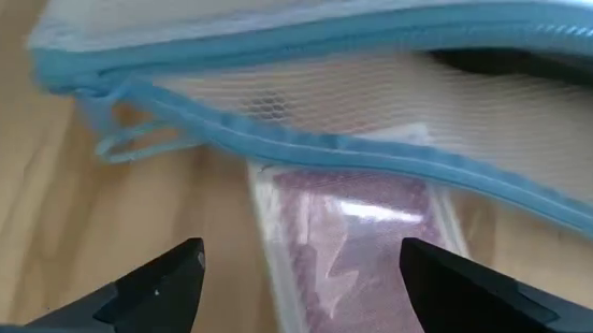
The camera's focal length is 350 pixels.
Question: Along the image's horizontal axis, which side of the jaws does the blue zip strip seen at (259,140) fall on?
Answer: left

Question: What should the robot do to move the pouch seen at (290,81) to where the blue zip strip seen at (259,140) is? Give the distances along the camera's left/right, up/down and forward/back.
Answer: left 0.012 metres, down 0.027 metres, back 0.021 metres

